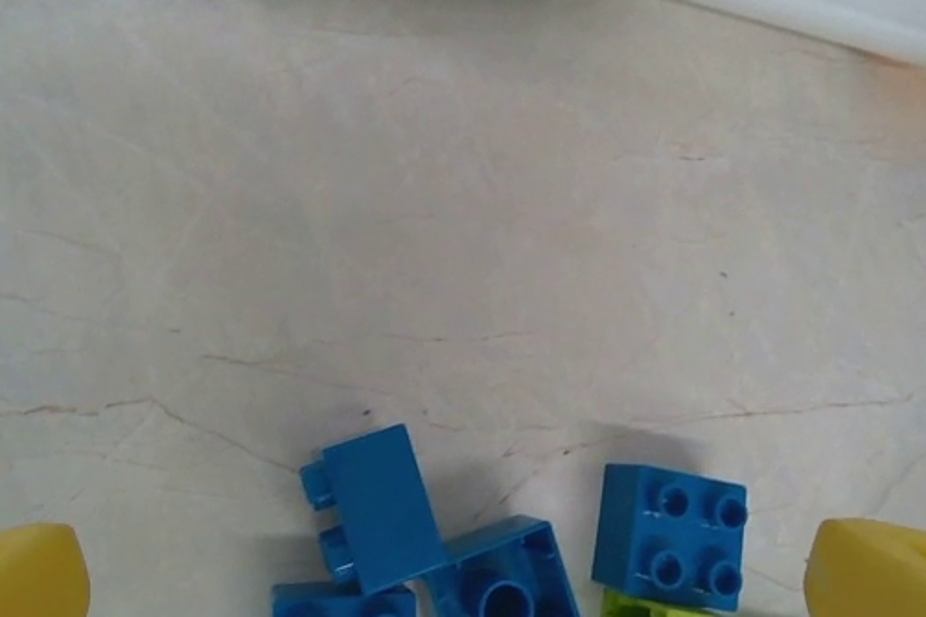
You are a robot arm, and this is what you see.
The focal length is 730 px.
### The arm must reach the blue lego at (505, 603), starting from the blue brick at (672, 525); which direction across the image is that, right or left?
Left

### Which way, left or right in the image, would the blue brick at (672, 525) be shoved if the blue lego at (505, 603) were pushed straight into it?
Right

